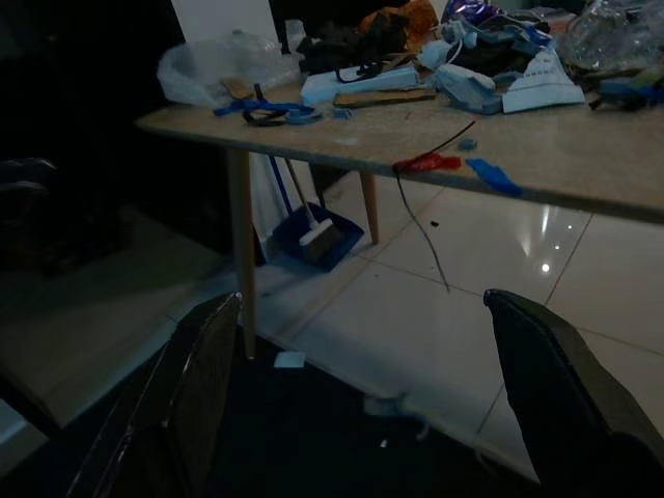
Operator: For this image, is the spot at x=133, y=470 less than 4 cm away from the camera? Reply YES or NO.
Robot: NO.
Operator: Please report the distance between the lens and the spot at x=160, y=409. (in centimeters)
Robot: 7.0 cm.
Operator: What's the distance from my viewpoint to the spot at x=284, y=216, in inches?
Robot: 63.4 in.
